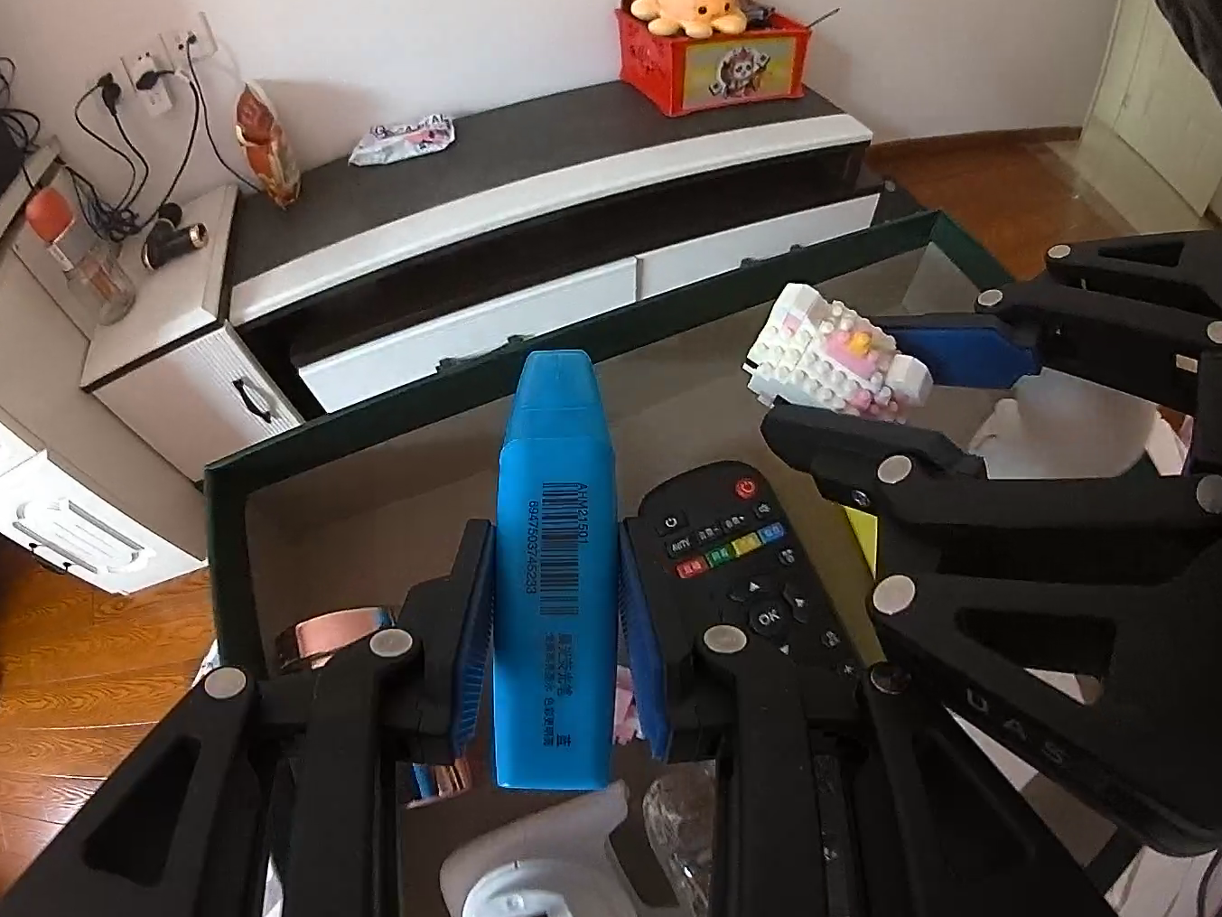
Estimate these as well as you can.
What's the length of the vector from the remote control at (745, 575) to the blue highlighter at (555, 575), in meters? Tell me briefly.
Somewhere around 0.07 m.
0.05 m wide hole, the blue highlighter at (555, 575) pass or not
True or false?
True.
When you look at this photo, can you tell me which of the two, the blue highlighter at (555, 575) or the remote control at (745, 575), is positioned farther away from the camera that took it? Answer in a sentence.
It would be the remote control.
